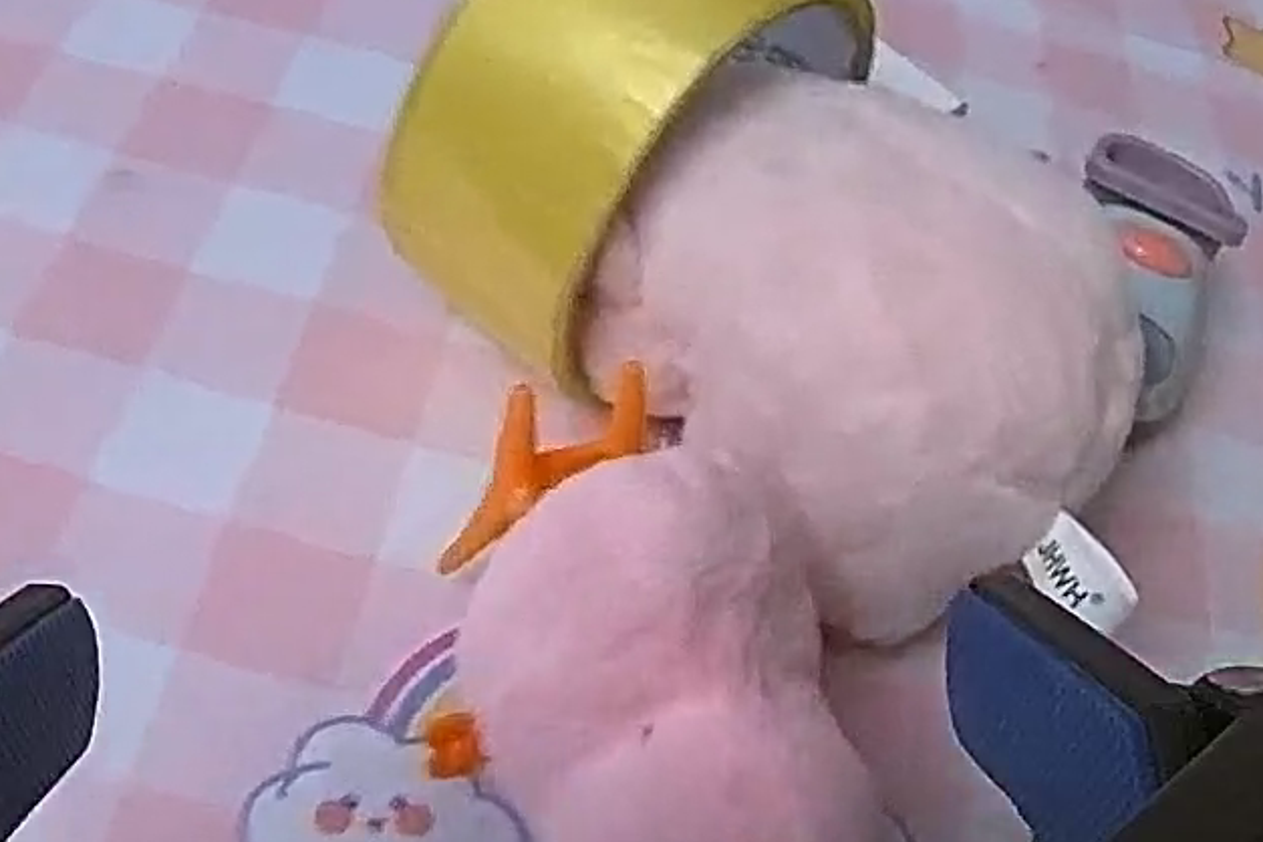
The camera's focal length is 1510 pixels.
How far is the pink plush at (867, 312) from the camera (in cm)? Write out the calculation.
Actual size ≈ 8.8 cm
Opposite edges: (682, 118), (1056, 511)
Size in pixels = √((1056 - 682)² + (511 - 118)²) = 543 px
Distance from the camera = focal length · actual size / size in pixels = 1510 · 8.8 / 543 = 24.5 cm
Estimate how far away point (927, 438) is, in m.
0.23
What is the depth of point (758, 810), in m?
0.19
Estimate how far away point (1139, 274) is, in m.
0.29
